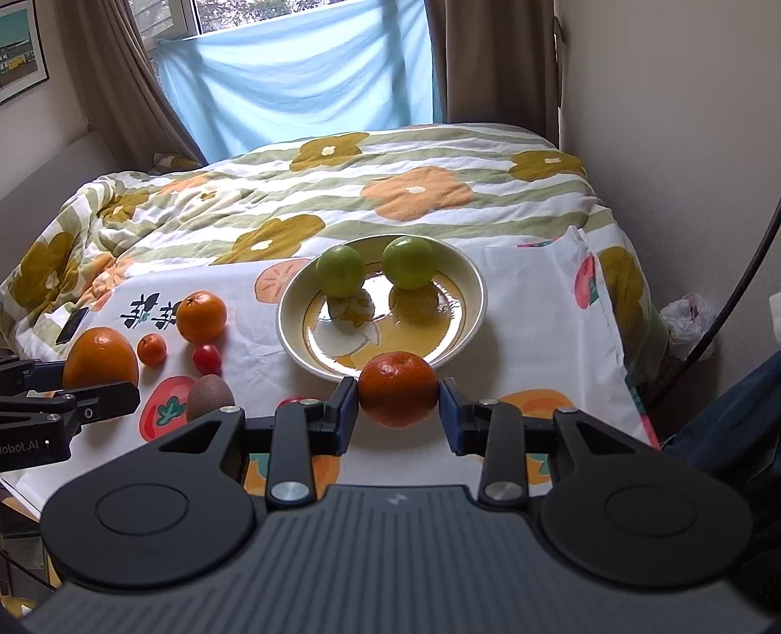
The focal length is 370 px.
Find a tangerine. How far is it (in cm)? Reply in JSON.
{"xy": [399, 389], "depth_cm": 13.3}
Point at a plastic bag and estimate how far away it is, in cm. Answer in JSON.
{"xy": [691, 317], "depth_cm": 59.8}
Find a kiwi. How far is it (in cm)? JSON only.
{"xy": [210, 396], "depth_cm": 27.7}
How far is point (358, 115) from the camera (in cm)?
151.0
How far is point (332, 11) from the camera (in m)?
1.18
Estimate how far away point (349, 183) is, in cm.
100.9
